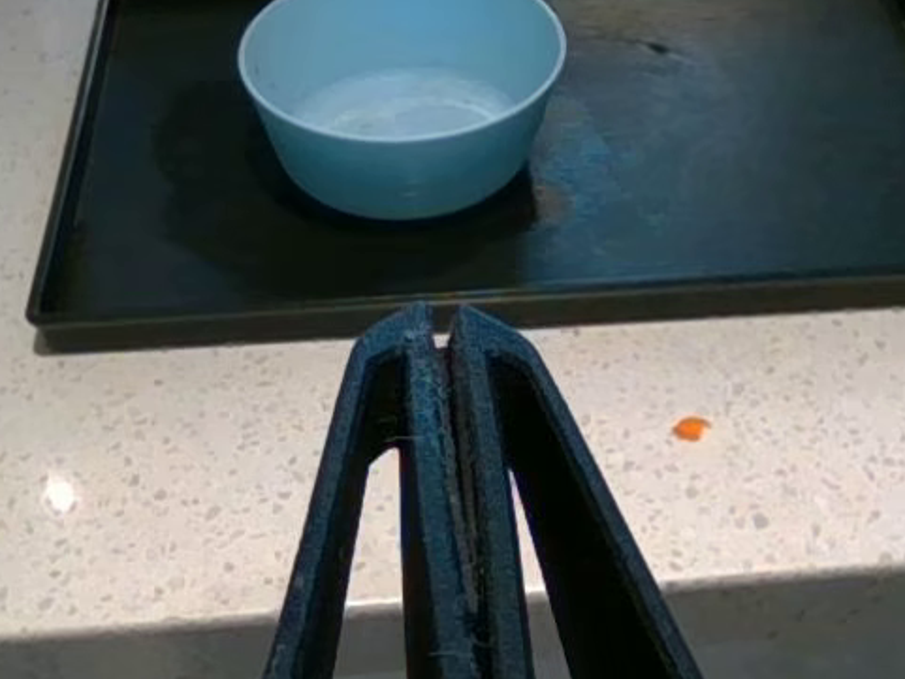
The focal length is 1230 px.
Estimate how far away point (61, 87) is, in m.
0.53
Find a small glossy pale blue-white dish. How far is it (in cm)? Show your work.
Location: (397, 61)
Edges: (247, 91), (550, 91)
Apparent span = 550 - 247 = 303 px
Actual span: about 11.5 cm
Depth = focal length * actual span / apparent span = 1230 * 11.5 / 303 = 46.7 cm
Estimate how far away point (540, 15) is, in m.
0.46
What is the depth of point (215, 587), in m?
0.36
